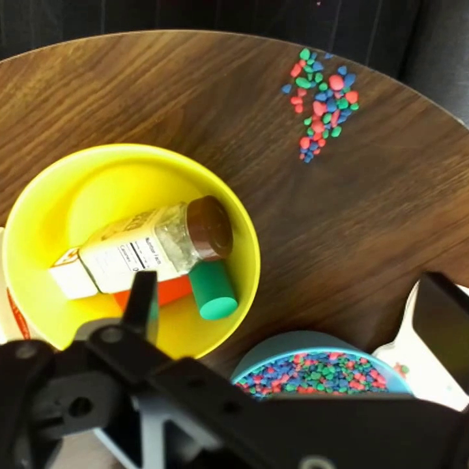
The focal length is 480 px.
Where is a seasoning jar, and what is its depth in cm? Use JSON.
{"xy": [173, 236], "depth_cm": 31.8}
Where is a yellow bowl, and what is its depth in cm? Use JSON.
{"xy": [112, 181], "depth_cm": 36.6}
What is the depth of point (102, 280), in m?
0.355
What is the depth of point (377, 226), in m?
0.388
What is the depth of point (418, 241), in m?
0.394
